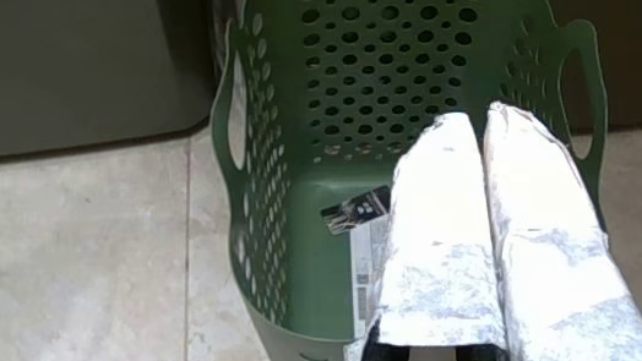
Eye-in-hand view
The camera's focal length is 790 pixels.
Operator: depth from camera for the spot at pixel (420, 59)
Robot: 83.1 centimetres.
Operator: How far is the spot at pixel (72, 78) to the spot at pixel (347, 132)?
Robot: 30.5 centimetres.
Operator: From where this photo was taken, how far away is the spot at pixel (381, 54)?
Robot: 82.6 centimetres.
